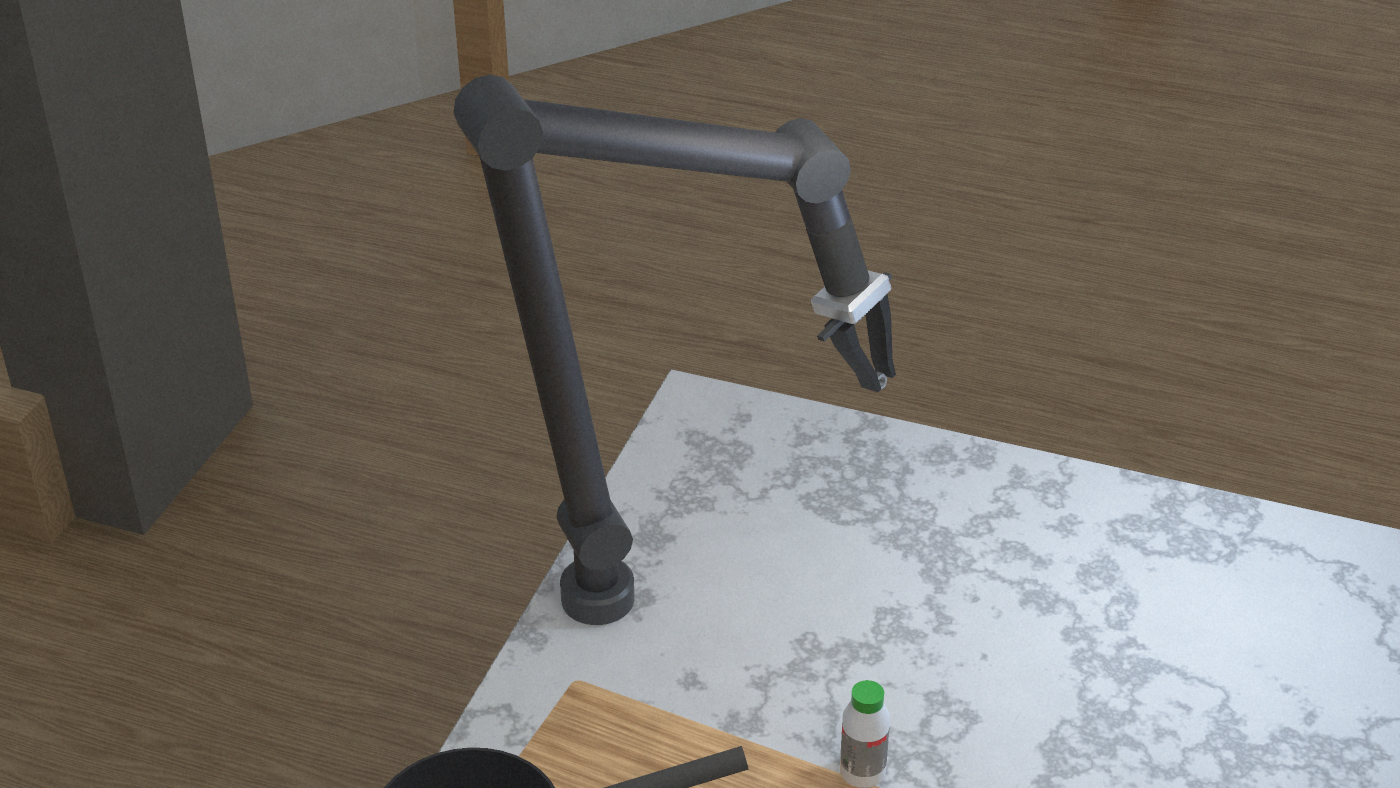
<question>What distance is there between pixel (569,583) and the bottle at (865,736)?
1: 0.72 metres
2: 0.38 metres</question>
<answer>2</answer>
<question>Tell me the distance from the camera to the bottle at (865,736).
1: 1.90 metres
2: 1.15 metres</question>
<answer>1</answer>
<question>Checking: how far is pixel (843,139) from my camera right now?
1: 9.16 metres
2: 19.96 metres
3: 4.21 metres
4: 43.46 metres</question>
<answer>3</answer>
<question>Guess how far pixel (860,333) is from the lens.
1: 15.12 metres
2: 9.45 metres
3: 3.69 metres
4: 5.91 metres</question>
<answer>3</answer>
